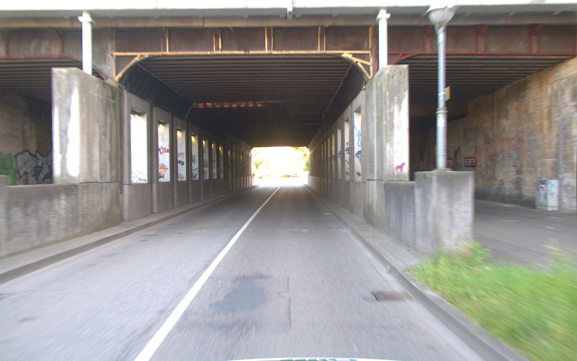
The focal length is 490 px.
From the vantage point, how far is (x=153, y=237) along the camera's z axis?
40.8 ft

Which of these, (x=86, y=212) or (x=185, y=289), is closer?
(x=185, y=289)

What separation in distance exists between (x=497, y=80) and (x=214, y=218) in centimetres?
1188

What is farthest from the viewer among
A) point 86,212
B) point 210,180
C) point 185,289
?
point 210,180

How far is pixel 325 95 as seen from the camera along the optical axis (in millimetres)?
22004

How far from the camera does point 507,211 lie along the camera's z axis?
15.6 meters

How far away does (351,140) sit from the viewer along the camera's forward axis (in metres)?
18.1

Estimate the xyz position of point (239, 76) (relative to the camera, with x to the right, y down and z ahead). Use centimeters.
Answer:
(-192, -346, 1741)

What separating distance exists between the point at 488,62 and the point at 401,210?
27.5 feet

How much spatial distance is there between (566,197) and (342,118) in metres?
9.25

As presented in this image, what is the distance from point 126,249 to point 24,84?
10834 mm

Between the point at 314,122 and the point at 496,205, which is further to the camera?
the point at 314,122

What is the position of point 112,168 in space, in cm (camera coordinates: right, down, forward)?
(-504, -25, 1356)

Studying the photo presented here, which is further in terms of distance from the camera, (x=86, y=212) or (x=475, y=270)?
(x=86, y=212)

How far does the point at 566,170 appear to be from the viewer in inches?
598

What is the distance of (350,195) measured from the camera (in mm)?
18330

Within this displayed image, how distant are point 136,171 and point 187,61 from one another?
424cm

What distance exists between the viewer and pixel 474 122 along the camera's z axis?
2283 centimetres

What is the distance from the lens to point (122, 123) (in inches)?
574

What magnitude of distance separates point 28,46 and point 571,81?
1615 centimetres

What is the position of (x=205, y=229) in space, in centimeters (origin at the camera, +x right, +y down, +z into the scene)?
(-250, 141, 1375)

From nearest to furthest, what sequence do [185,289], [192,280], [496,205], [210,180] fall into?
[185,289], [192,280], [496,205], [210,180]

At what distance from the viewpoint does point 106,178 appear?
13.0m
